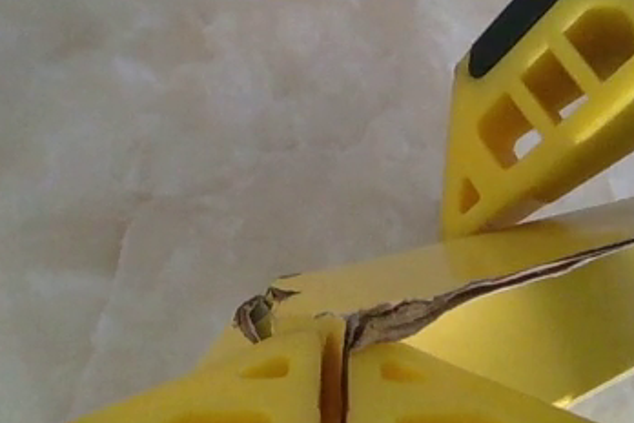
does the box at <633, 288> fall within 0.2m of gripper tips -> yep
